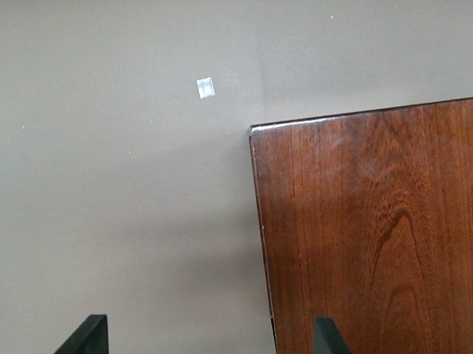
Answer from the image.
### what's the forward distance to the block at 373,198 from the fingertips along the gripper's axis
about 223 mm

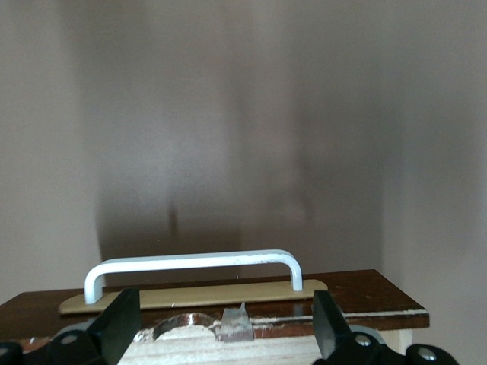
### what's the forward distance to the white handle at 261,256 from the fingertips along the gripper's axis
about 64 mm

